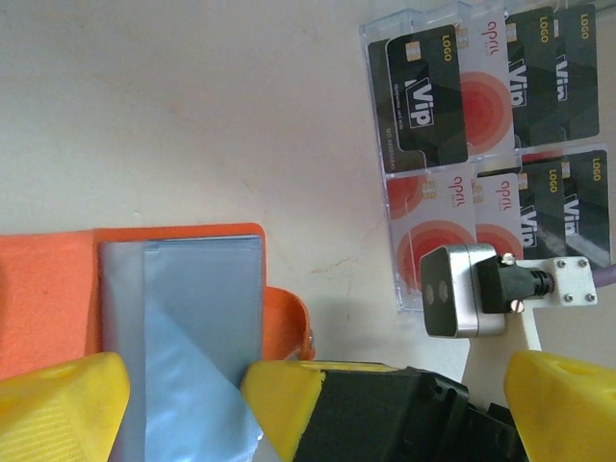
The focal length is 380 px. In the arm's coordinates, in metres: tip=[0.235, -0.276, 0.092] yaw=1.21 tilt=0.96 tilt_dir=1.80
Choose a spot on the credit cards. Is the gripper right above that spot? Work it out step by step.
Credit cards: at (428, 96)
Going straight down, the gripper lands at: (171, 331)
Error right in the image ≈ 0.161 m
Error up in the image ≈ 0.124 m
Image right, in the arm's axes = (cos(yaw), sin(yaw)) = (cos(1.21), sin(1.21)) = (0.353, 0.936)
Image up, in the arm's axes = (-sin(yaw), cos(yaw)) = (-0.936, 0.353)
Move = error right * image right + error up * image up = 0.161 * (0.353, 0.936) + 0.124 * (-0.936, 0.353) = (-0.059, 0.194) m
New position = tip + move = (0.235, -0.276) + (-0.059, 0.194) = (0.176, -0.082) m
Length of the move = sqrt((-0.059)^2 + 0.194^2) = 0.203 m
Lined up (within 0.02 m)? 0.203 >= 0.02, so no
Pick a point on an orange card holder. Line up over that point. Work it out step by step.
Orange card holder: at (48, 308)
Going straight down, the gripper lands at: (171, 331)
Error right in the image ≈ -0.037 m
Error up in the image ≈ 0.013 m
Image right, in the arm's axes = (cos(yaw), sin(yaw)) = (cos(1.21), sin(1.21)) = (0.353, 0.936)
Image up, in the arm's axes = (-sin(yaw), cos(yaw)) = (-0.936, 0.353)
Move = error right * image right + error up * image up = -0.037 * (0.353, 0.936) + 0.013 * (-0.936, 0.353) = (-0.025, -0.030) m
New position = tip + move = (0.235, -0.276) + (-0.025, -0.030) = (0.210, -0.306) m
Length of the move = sqrt((-0.025)^2 + (-0.030)^2) = 0.039 m
Lined up before the move (within 0.02 m)? 0.039 >= 0.02, so no
